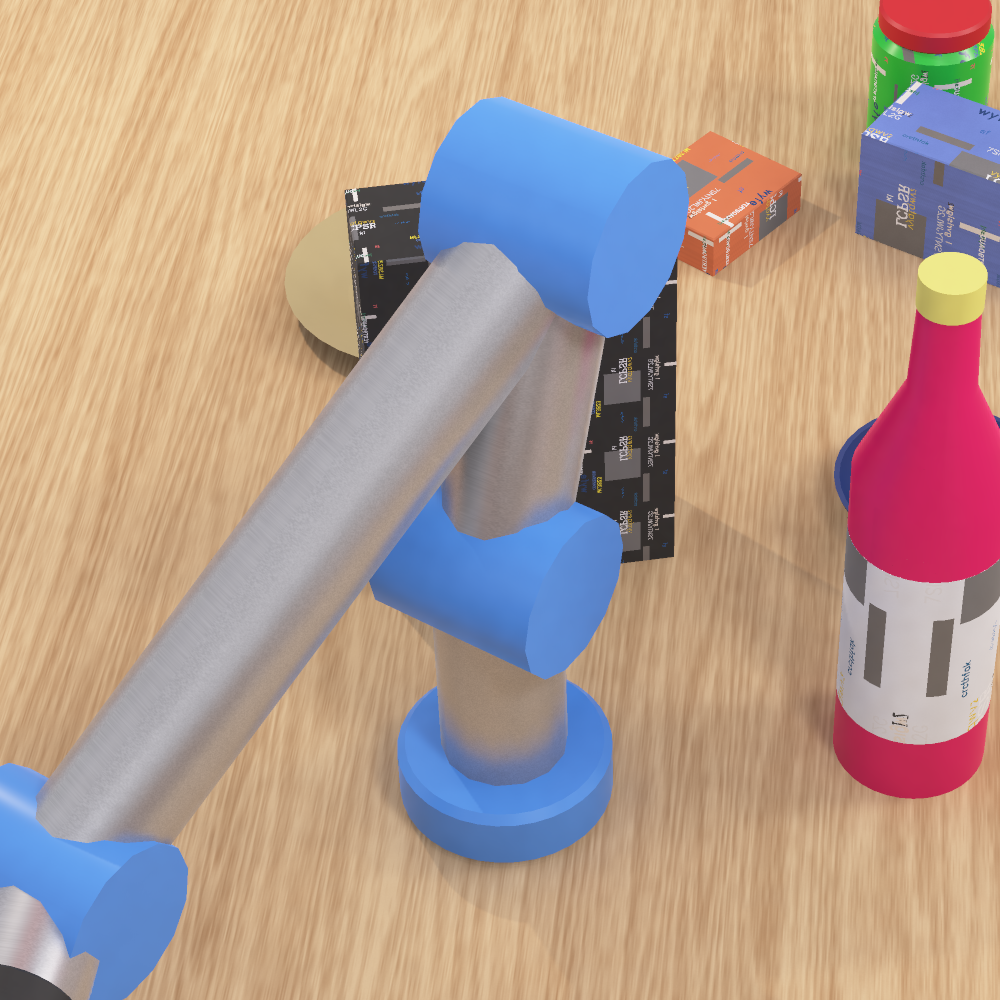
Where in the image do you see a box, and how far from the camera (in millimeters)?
(732, 200), 1724 millimeters

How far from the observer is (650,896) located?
1.368 m

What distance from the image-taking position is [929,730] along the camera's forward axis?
1.374 meters

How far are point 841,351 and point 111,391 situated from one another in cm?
42.7

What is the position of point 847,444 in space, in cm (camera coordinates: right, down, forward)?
(19.1, -3.0, 155.7)

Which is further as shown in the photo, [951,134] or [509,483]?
[951,134]

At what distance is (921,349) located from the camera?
1249 mm

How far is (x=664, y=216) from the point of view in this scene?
1227 mm

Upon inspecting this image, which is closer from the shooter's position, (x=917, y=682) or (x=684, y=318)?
(x=917, y=682)

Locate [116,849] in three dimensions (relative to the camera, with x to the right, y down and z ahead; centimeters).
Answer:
(-16.7, 15.2, 123.5)

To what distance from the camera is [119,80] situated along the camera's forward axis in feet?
6.206

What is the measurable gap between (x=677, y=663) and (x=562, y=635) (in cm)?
19.2

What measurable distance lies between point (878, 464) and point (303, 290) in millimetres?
512

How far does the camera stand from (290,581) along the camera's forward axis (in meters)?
1.225

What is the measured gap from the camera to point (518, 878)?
1.379 meters

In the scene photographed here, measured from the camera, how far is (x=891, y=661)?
1347mm

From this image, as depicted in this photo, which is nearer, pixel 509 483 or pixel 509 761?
pixel 509 483

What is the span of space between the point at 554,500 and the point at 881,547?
0.509ft
